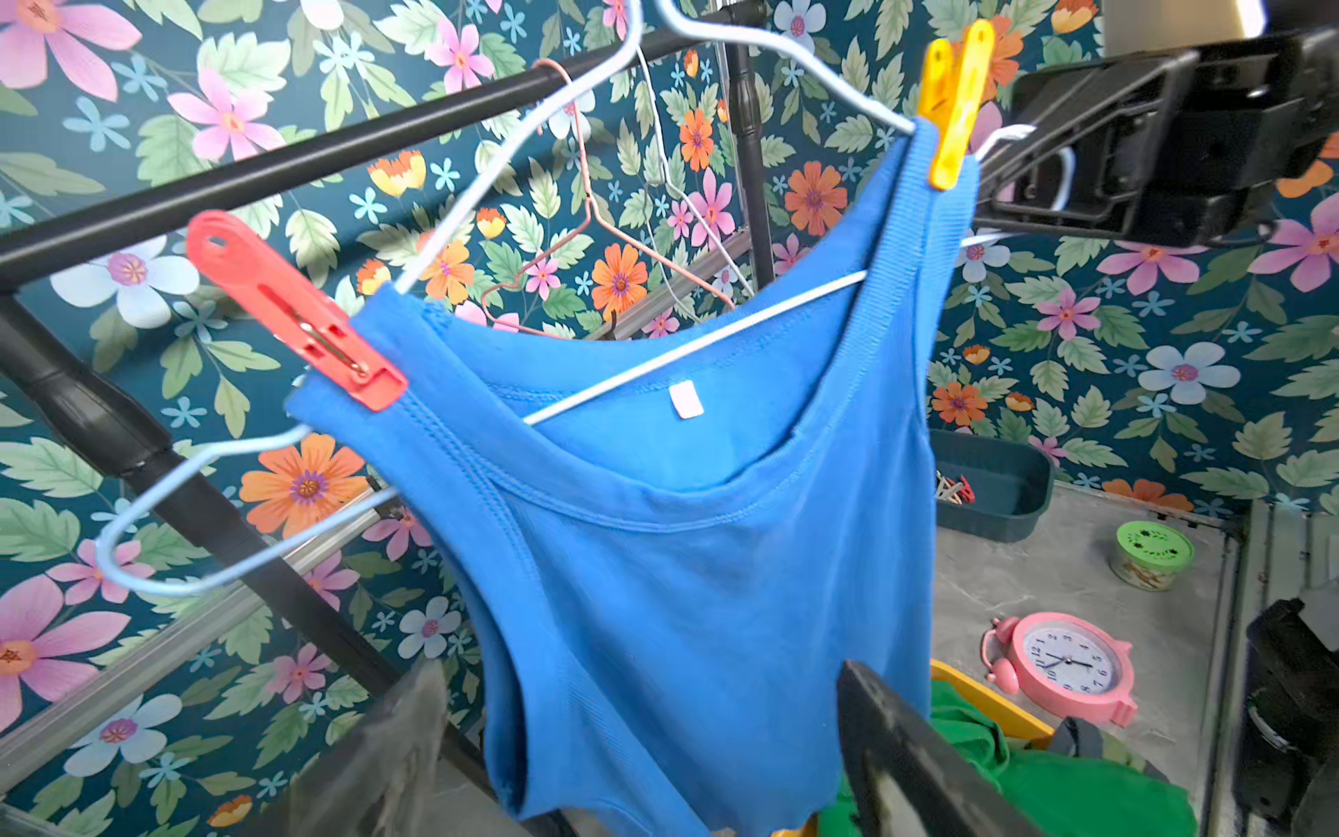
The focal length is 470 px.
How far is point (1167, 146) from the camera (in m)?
0.199
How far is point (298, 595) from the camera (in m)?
0.308
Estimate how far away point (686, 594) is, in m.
0.231
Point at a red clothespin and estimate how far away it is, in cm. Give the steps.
Pixel: (291, 312)
Opposite edges: (274, 334), (315, 287)
Apparent size = sqrt((315 - 274)^2 + (334 - 287)^2) = 62 px
Real size ≈ 1.6 cm
Distance from the camera = focal length * real size / apparent size = 470 * 1.6 / 62 = 12.1 cm
